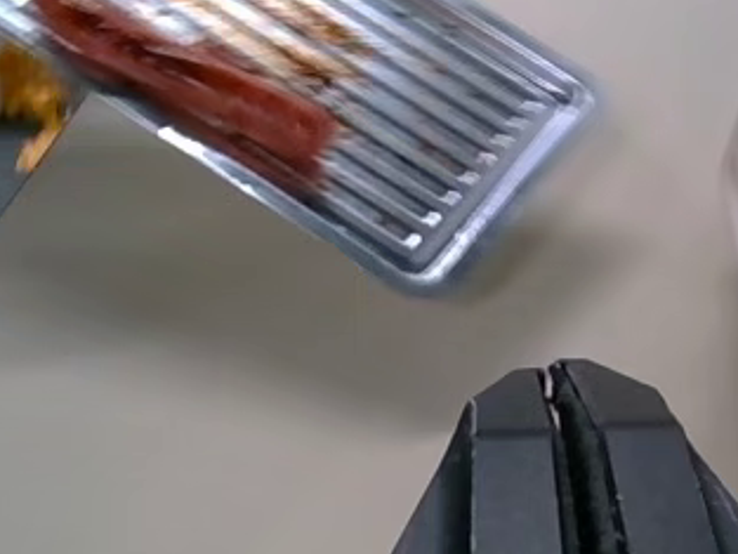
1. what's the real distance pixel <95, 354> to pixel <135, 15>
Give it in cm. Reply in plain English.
About 13 cm.
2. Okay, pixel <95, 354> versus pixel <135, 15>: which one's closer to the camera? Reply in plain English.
It looks like pixel <95, 354> is nearer.
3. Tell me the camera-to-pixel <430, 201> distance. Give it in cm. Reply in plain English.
About 34 cm from the camera.
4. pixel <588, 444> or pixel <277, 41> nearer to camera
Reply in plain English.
Pixel <588, 444> sits closer.
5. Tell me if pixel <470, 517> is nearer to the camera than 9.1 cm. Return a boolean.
true
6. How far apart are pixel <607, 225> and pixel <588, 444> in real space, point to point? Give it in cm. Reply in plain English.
29 cm or so.
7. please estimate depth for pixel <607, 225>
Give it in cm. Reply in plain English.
The depth is 36 cm.
